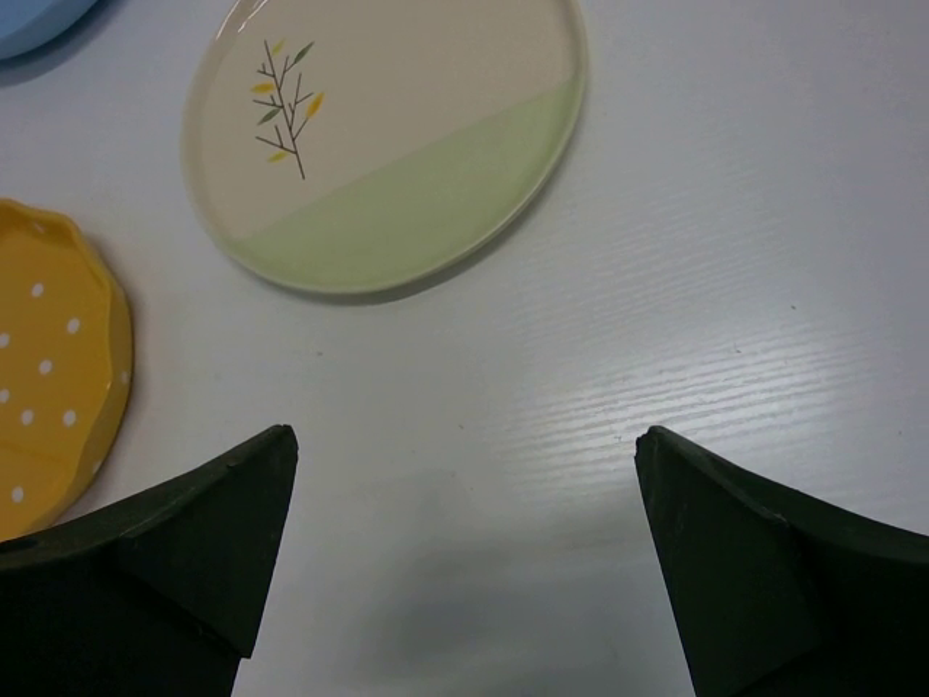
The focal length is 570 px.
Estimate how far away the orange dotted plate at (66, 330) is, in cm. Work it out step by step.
True span ≈ 14.6 cm
Edges: (66, 218), (66, 507)
Span in the image = 507 - 218 = 289 px
Depth = focal length × true span / span in the image = 570 × 14.6 / 289 = 28.8 cm
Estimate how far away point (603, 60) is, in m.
0.259
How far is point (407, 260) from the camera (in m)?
0.255
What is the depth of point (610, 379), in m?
0.228
